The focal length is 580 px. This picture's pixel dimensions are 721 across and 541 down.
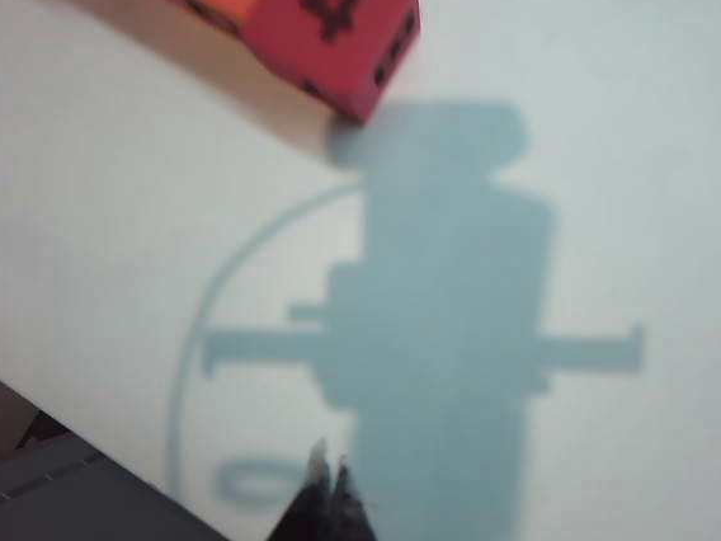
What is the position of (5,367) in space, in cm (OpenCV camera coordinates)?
(-17.3, 4.7, 29.2)

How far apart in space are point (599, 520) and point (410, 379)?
0.103 metres

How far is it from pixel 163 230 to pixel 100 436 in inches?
4.05

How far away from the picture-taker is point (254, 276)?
275mm

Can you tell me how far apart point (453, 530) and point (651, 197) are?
174mm

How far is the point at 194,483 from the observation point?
28.0 cm

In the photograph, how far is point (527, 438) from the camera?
0.851ft

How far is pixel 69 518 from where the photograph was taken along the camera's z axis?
599 millimetres

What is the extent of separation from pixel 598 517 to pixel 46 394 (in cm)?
26.4

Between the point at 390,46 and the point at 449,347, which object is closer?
the point at 390,46

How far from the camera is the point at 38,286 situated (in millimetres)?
289

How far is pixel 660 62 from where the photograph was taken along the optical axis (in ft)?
0.821

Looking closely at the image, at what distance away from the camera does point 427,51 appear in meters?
0.264

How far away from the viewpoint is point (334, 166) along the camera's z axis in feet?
0.885

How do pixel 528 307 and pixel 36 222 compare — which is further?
pixel 36 222

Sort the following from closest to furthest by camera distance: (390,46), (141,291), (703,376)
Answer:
(390,46)
(703,376)
(141,291)

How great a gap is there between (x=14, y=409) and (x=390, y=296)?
112.8 cm

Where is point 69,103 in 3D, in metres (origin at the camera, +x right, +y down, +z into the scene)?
(-0.142, -0.081, 0.287)

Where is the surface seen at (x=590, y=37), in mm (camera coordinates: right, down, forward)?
(104, -105, 254)

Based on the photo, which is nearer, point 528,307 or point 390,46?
point 390,46

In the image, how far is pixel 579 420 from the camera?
0.256 meters

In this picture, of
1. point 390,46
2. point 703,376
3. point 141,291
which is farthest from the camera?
point 141,291

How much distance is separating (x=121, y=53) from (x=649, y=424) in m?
0.300
